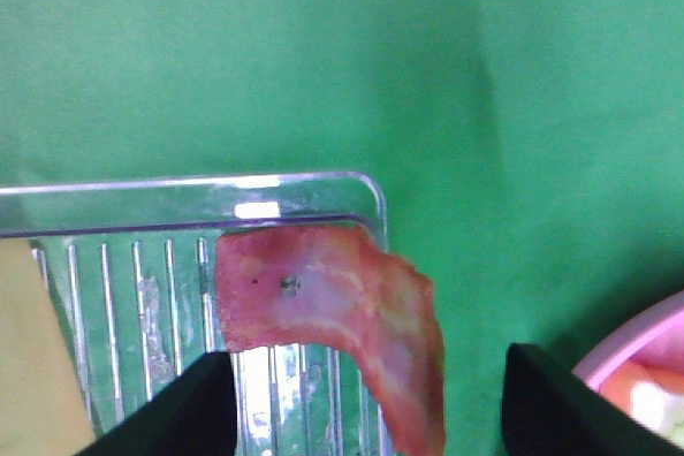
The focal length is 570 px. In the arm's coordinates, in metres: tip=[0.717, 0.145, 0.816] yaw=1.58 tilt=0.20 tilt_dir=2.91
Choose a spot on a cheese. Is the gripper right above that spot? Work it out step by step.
Cheese: pixel (44, 422)
Spot straight below the gripper: (356, 325)
Offset right in the image: about -0.102 m
Offset up in the image: about -0.043 m
Image right, in the arm's axes = (cos(yaw), sin(yaw)) = (cos(1.58), sin(1.58)) = (-0.009, 1.000)
Image up, in the arm's axes = (-sin(yaw), cos(yaw)) = (-1.000, -0.009)
Move = offset right * image right + offset up * image up = -0.102 * (-0.009, 1.000) + (-0.043) * (-1.000, -0.009) = (0.044, -0.102) m
New position = tip + move = (0.717, 0.145) + (0.044, -0.102) = (0.761, 0.043) m
Distance to move = sqrt(0.044^2 + (-0.102)^2) = 0.111 m
Lined up (within 0.02 m)? 0.111 >= 0.02, so no
